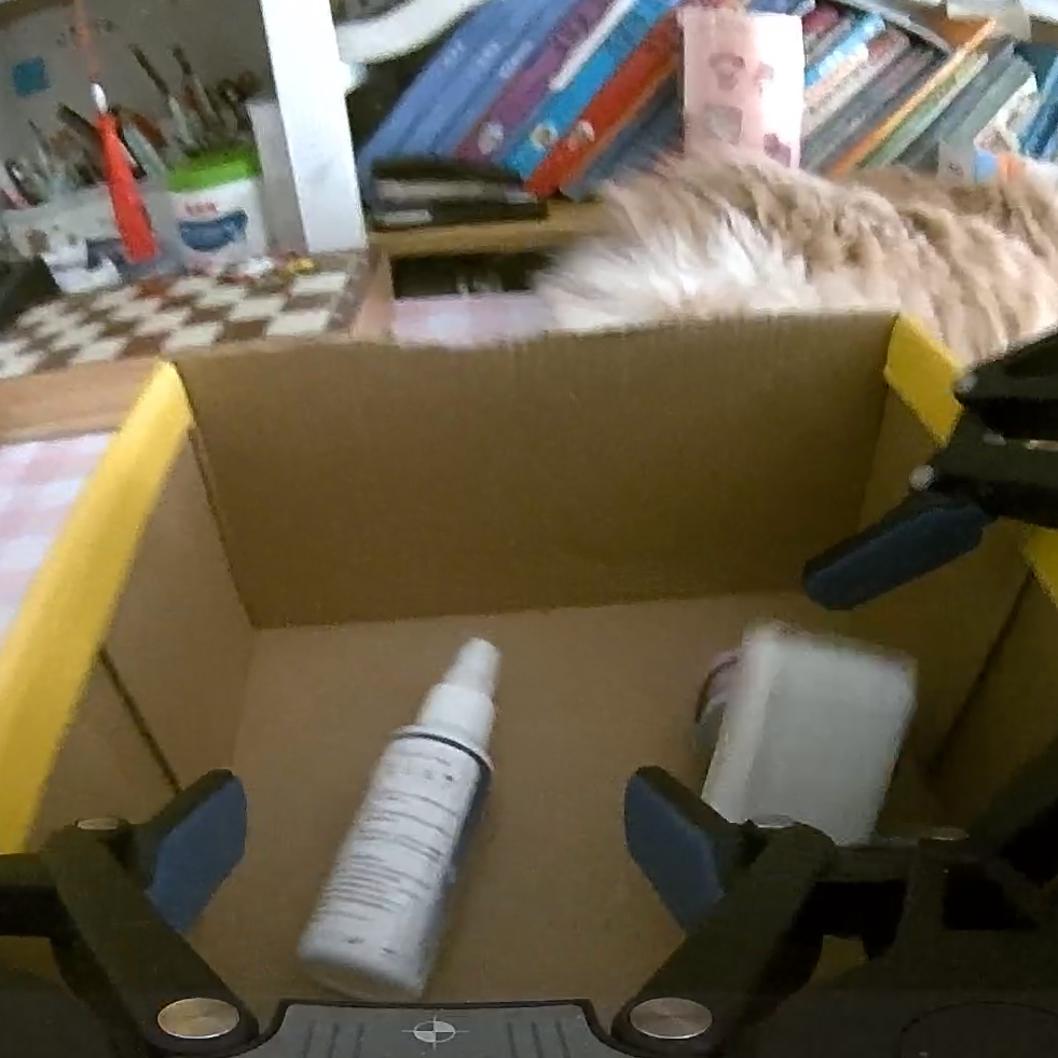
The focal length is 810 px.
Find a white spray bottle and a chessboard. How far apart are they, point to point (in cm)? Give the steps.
White spray bottle: at (402, 814), depth ~ 20.1 cm
Chessboard: at (177, 318), depth ~ 44.1 cm
Difference across the image ~ 26.1 cm
Depth difference = 44.1 - 20.1 = 24.0 cm
Total distance = sqrt(difference across the image**2 + depth difference**2) = sqrt(26.1**2 + 24.0**2) = 35.5 cm
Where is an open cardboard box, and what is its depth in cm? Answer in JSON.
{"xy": [543, 447], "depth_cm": 24.3}
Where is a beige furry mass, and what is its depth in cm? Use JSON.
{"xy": [866, 242], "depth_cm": 33.8}
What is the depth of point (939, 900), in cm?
7.0
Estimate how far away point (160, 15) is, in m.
0.606
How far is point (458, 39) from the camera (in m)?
0.484
